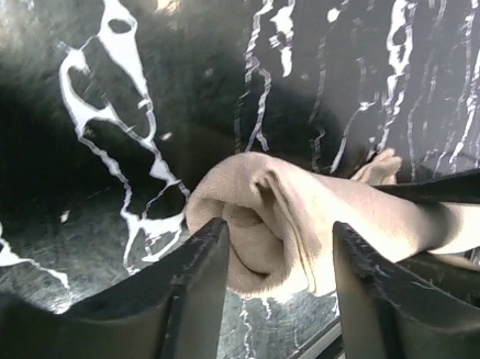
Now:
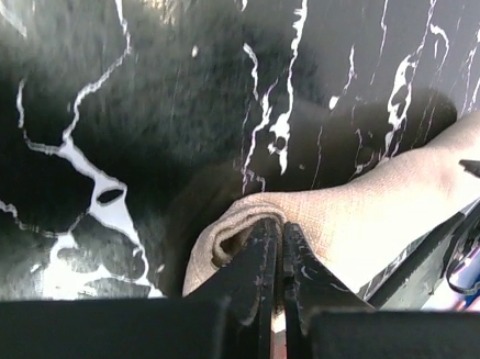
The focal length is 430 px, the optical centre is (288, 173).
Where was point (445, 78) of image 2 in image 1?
[444, 36]
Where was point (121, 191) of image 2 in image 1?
[132, 26]
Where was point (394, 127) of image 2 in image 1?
[396, 72]
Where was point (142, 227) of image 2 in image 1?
[150, 78]
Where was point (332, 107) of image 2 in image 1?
[331, 20]
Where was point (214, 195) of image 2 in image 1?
[219, 72]
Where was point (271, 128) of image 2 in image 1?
[273, 18]
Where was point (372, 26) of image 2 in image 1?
out of view
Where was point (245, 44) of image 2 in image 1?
out of view
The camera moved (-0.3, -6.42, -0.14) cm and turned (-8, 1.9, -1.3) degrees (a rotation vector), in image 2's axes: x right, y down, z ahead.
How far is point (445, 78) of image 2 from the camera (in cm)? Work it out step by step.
In image 1: (444, 36)
Lens distortion: small
With the camera's turn undone = (444, 36) rotated by (8, -1.9, 1.3) degrees = (440, -28)
Shift in y = -28 - 78 = -106 px
Pixels from centre = -28 - 173 = -201 px
Depth = (focal length × move down - pixels from centre × move ahead) / shift = (430 × (-6.42) - (-201) × (-0.14)) / (-106) = (-2760.6 - 28.14) / (-106) = -2788.74 / (-106) = 26.3 cm
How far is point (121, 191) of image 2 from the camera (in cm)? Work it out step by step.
In image 1: (132, 26)
Lens distortion: small
With the camera's turn undone = (132, 26) rotated by (8, -1.9, 1.3) degrees = (110, -51)
Shift in y = -51 - 191 = -242 px
Pixels from centre = -51 - 173 = -224 px
Depth = (focal length × move down - pixels from centre × move ahead) / shift = (430 × (-6.42) - (-224) × (-0.14)) / (-242) = (-2760.6 - 31.36) / (-242) = -2791.96 / (-242) = 11.5 cm
